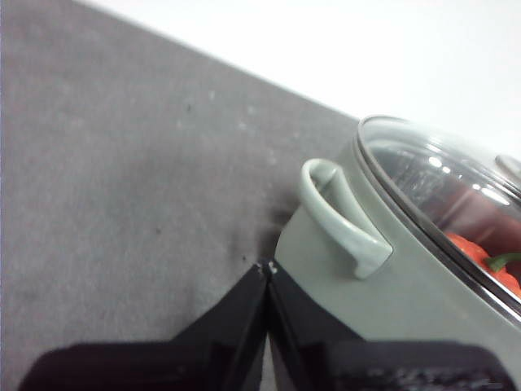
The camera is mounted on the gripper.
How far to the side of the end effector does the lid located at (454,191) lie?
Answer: 6.8 inches to the right
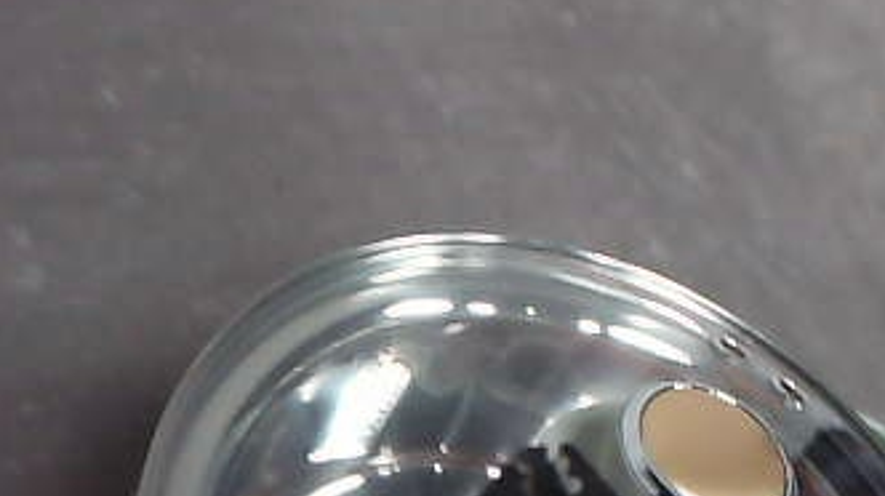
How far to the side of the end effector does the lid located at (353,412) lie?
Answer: 2.3 inches to the left
